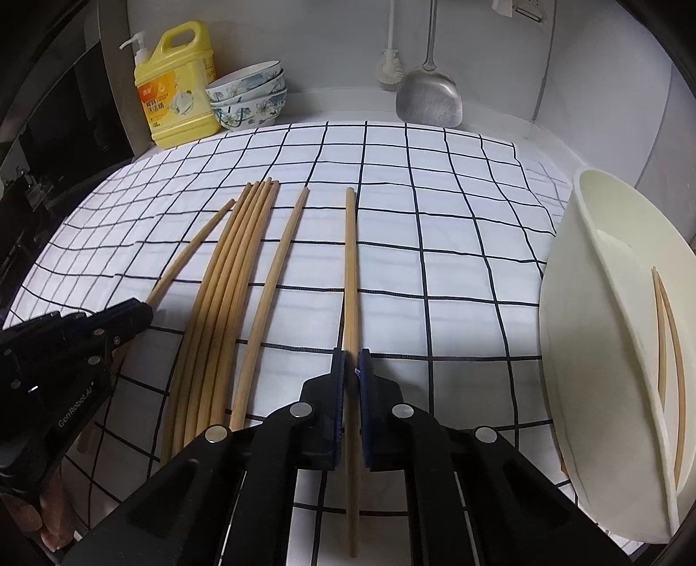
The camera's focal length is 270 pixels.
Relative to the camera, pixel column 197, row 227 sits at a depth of 19.4 centimeters.
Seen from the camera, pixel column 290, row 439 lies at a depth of 6.4 centimeters.
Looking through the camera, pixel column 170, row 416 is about 10.7 centimeters away.
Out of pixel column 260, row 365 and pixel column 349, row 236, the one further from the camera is pixel column 349, row 236.
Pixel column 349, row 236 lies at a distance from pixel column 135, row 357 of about 16.6 centimeters.
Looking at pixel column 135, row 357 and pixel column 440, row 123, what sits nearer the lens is pixel column 135, row 357.
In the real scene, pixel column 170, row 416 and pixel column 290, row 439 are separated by 9.3 centimeters, point to point.
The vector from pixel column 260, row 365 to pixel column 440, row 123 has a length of 35.5 centimeters.
